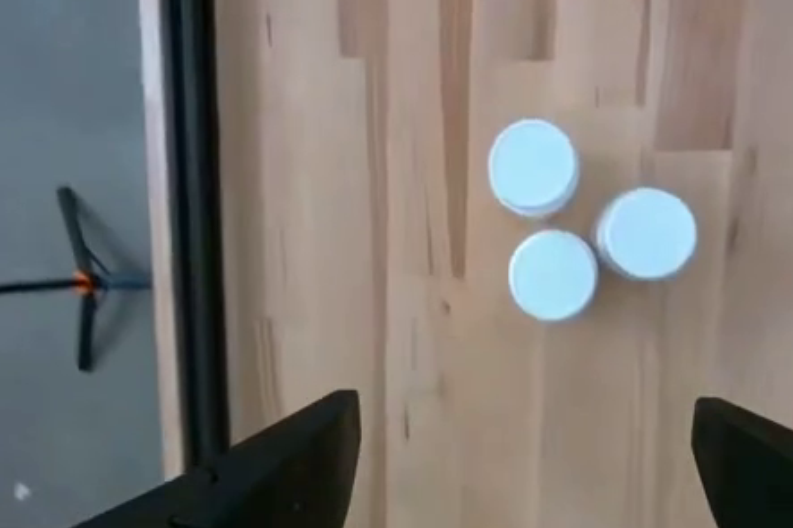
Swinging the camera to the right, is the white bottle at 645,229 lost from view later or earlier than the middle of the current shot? Later.
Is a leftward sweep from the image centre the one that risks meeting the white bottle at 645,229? No.
